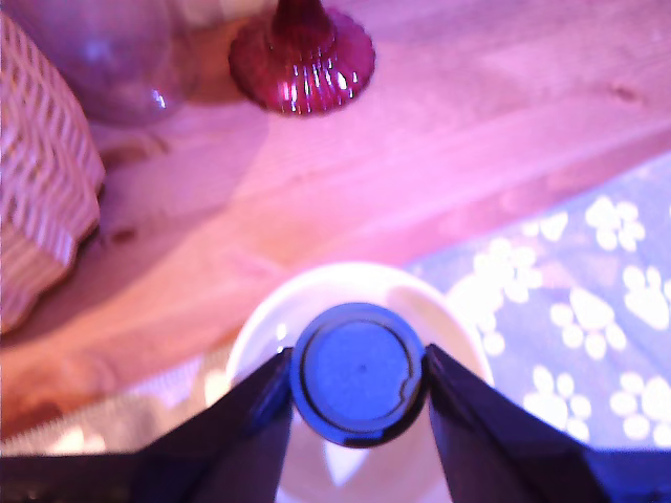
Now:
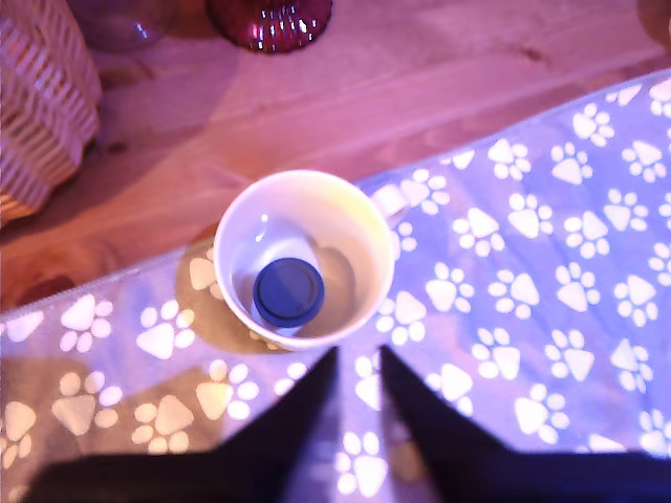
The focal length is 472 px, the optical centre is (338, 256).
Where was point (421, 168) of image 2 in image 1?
[500, 240]
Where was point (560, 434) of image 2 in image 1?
out of view
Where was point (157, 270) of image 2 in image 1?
[164, 393]
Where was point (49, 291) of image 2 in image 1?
[30, 424]
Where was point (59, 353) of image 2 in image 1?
out of view
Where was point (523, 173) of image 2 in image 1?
[637, 240]
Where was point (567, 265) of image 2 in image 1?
out of view
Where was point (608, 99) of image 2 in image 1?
out of view
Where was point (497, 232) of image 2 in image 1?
[613, 321]
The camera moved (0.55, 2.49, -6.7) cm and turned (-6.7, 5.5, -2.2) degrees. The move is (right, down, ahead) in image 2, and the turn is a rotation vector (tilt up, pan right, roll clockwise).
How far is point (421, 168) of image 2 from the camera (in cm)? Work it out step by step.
Match in image 1: (500, 240)
Lens distortion: small
With the camera's turn undone = (500, 240) rotated by (6.7, -5.5, 2.2) degrees = (454, 191)
Parallax in x = 454 - 421 = 33 px
Pixels from centre = 454 - 338 = 116 px
Depth = (focal length * move right - pixels from centre * move ahead) / parallax = (472 * 0.55 - 116 * (-6.7)) / 33 = (259.6 - (-777.2)) / 33 = 1036.8 / 33 = 31.4 cm
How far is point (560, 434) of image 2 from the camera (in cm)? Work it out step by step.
Match in image 1: out of view, so can't triangulate
Estimated depth ≈ 27.8 cm
